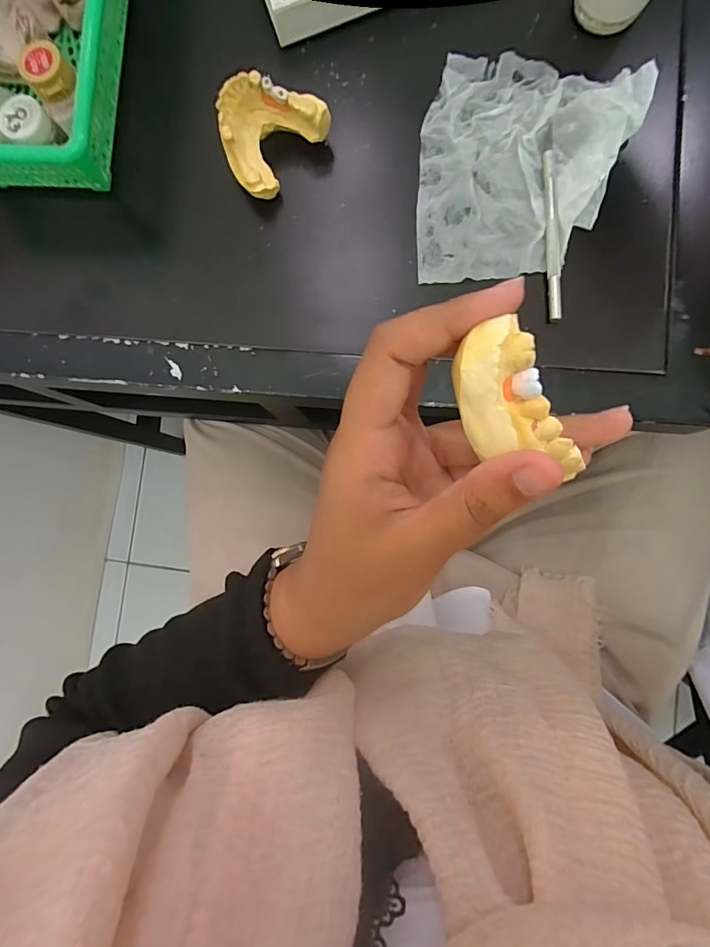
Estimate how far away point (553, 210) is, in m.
0.297
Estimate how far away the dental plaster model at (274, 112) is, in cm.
30.2
